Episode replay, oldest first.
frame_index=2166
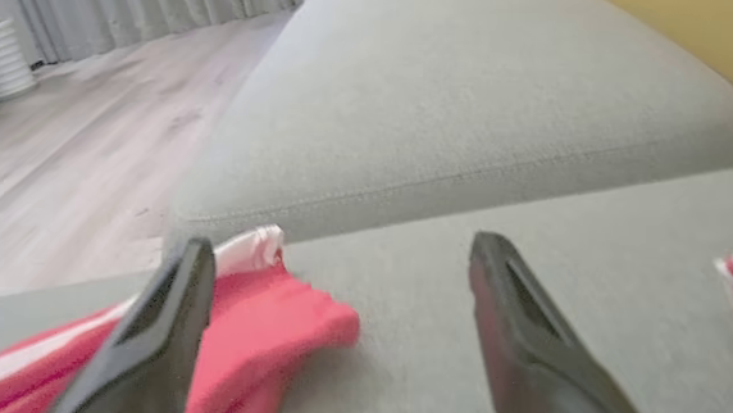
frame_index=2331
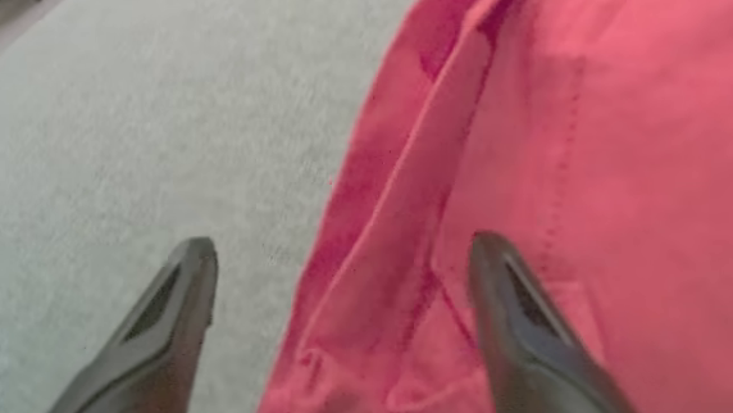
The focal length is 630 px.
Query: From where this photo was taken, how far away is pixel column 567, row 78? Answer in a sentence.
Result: The depth at pixel column 567, row 78 is 10.0cm.
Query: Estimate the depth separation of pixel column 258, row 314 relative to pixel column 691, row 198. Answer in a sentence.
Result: The additional distance from the camera to pixel column 258, row 314, beyond pixel column 691, row 198, is 8.2cm.
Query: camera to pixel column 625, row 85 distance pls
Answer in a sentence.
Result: Seen from the camera, pixel column 625, row 85 lies at a depth of 9.5cm.
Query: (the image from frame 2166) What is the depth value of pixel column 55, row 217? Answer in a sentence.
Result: Relative to the camera, pixel column 55, row 217 sits at a depth of 154.6cm.
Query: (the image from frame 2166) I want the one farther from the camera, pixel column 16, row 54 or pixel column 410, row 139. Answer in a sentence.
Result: Between pixel column 16, row 54 and pixel column 410, row 139, the more distant from the lens is pixel column 16, row 54.
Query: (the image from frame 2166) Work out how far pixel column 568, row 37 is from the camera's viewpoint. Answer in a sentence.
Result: The z-distance from the camera to pixel column 568, row 37 is 71.0cm.
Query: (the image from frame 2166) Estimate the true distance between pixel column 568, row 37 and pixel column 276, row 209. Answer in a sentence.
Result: Pixel column 276, row 209 lies at a distance from pixel column 568, row 37 of about 38.9cm.
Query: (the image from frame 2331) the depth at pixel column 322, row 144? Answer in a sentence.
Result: Relative to the camera, pixel column 322, row 144 sits at a depth of 20.2cm.
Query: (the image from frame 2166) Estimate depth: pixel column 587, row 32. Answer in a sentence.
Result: By my estimate, pixel column 587, row 32 is 72.1cm from the camera.
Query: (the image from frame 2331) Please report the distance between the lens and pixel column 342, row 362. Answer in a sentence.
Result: The camera is separated from pixel column 342, row 362 by 9.9cm.
